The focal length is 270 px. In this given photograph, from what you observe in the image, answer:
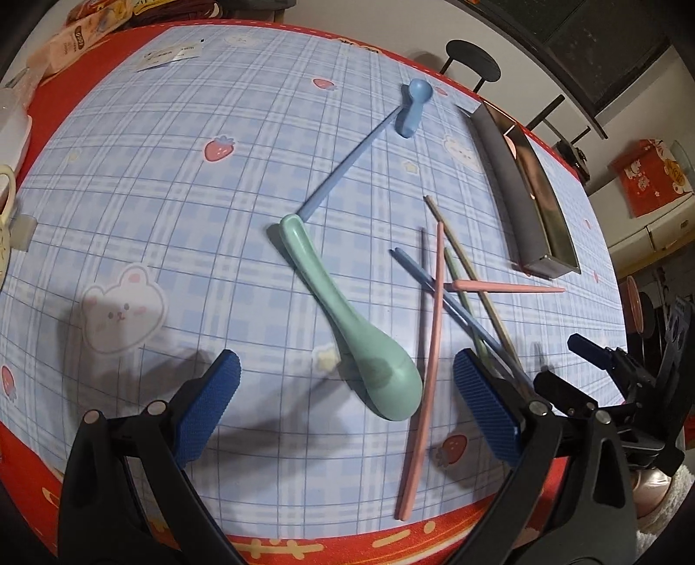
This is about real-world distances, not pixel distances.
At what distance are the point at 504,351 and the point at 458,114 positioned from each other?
347mm

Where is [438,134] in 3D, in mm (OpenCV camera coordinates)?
(112, -177, 282)

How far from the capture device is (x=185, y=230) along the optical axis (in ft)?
0.49

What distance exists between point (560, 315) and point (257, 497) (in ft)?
1.17

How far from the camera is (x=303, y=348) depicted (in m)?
0.15

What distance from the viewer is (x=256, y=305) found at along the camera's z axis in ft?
0.49

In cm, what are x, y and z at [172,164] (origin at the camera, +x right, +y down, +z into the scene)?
(-13.4, -8.8, 16.0)

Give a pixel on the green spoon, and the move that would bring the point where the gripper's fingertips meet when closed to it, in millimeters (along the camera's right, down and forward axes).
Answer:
(369, 347), offset (13, 4, 19)

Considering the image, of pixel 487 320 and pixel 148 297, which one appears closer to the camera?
pixel 148 297

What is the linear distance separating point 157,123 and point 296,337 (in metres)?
0.23

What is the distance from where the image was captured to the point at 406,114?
0.820 feet

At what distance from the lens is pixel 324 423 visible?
14.0cm

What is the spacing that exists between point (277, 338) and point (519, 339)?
0.709 feet

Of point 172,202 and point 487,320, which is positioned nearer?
point 172,202

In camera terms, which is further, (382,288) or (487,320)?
(487,320)

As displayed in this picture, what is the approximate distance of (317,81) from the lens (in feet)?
0.81

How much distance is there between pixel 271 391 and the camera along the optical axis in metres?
0.14

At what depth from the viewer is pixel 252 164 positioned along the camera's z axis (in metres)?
0.18
